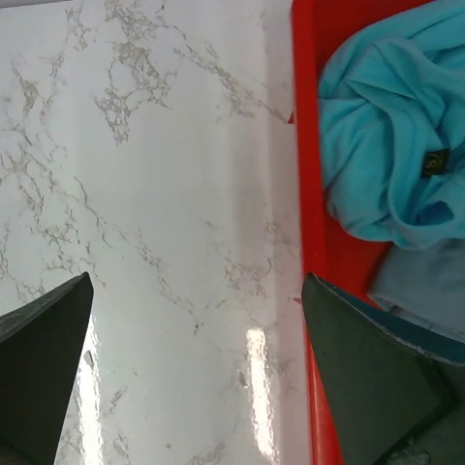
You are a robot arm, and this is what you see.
Q: Which way should the cloth at pixel (407, 91) slide to get closer to the centre of the photo, left or right?
A: Left
Q: Turned upside down by a half turn, would the image show the red tray at pixel (347, 261) in its left half?
A: Yes
